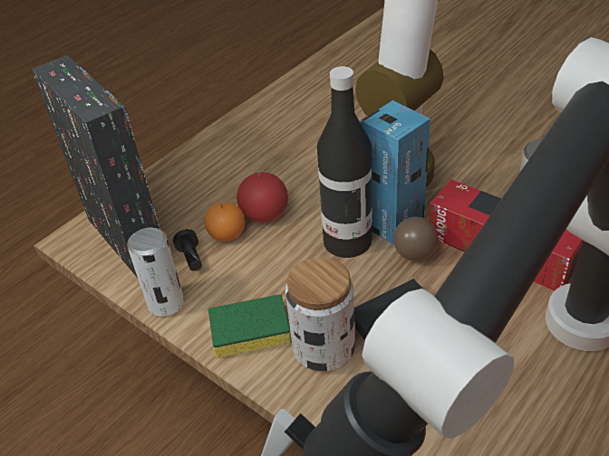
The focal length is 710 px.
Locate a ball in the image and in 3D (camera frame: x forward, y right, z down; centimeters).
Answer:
(415,239), at (102.1, 16.1, 1.6)

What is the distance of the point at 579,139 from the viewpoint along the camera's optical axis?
22.91 inches

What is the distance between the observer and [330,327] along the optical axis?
34.11 inches

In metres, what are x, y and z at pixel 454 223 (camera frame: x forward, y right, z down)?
(1.049, 0.223, -0.007)

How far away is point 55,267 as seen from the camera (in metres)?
1.14

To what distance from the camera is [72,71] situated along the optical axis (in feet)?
3.19

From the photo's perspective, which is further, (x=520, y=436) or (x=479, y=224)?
(x=479, y=224)

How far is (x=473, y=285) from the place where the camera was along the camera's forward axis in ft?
1.69

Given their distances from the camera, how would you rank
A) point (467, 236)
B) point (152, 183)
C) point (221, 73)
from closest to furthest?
point (467, 236), point (152, 183), point (221, 73)

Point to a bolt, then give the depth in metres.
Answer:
(188, 247), 1.081 metres

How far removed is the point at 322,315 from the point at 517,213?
355mm

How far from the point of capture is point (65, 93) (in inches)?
36.71

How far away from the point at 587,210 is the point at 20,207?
1.82 m

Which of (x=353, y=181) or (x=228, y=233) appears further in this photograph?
(x=228, y=233)

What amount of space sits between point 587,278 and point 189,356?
20.79 inches

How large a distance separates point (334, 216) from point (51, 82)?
0.43m

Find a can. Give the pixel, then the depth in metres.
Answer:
(156,271), 0.954 metres

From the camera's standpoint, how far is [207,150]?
1306 mm

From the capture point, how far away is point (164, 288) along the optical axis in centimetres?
97.9

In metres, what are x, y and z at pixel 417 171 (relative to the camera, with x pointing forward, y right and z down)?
(1.030, 0.165, -0.083)

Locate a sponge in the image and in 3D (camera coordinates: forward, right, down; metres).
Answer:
(248, 326), at (0.960, -0.076, 0.133)
